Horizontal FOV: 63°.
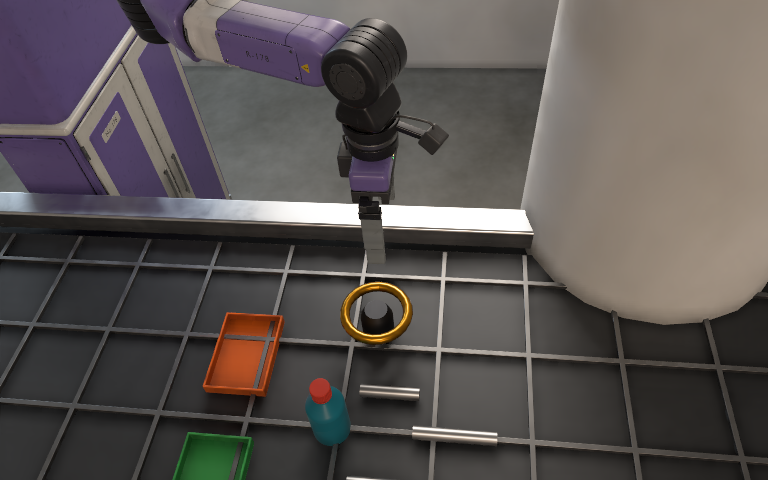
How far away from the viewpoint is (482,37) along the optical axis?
105.51 inches

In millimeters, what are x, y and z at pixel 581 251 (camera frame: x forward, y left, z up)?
(978, -310, -18)

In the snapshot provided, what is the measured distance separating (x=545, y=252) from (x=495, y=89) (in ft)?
5.811

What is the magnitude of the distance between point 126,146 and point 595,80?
0.995m

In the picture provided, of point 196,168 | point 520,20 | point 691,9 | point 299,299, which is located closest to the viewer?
point 691,9

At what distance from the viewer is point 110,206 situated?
1.200m

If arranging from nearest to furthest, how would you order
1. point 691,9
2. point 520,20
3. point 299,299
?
point 691,9, point 299,299, point 520,20

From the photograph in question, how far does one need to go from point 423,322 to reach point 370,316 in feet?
0.363

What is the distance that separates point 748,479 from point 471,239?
54.0 cm

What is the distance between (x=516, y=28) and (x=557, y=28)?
187.2 centimetres

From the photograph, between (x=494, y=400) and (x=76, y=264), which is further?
(x=76, y=264)

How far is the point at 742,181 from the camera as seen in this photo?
0.770 meters

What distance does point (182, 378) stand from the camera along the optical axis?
3.274ft

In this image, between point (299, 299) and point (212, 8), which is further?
point (299, 299)

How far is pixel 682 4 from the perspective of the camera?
64.7cm

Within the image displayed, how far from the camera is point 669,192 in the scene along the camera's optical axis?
81.2cm

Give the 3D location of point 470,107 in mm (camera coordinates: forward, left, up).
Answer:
(2622, -364, 557)

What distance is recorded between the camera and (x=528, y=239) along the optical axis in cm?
109.7

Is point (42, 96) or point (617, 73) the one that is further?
point (42, 96)

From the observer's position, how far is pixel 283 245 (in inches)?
45.88

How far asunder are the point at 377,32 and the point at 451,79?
2.176 metres

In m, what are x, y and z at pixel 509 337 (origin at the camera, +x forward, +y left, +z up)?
(1.006, -0.202, -0.157)

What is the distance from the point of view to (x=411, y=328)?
1.029 metres
